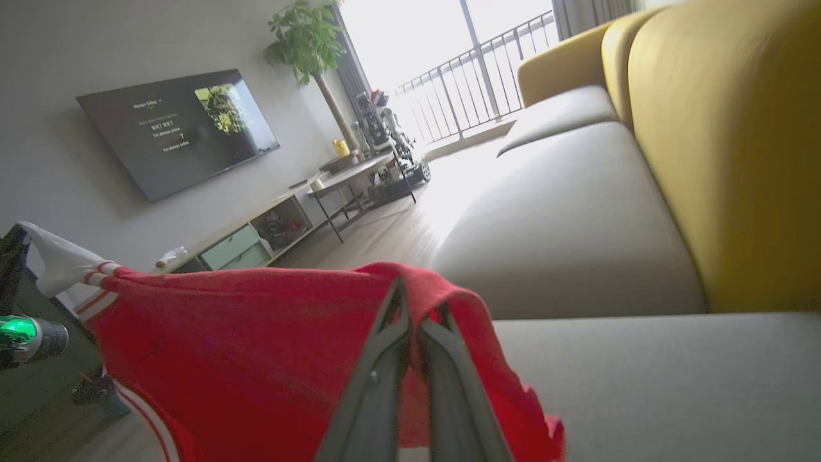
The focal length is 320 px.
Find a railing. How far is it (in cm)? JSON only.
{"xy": [463, 95], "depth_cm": 368.8}
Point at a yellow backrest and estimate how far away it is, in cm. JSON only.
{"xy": [725, 53], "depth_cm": 38.6}
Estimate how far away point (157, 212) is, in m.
2.172
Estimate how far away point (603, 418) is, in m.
0.322
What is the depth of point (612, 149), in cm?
100.6
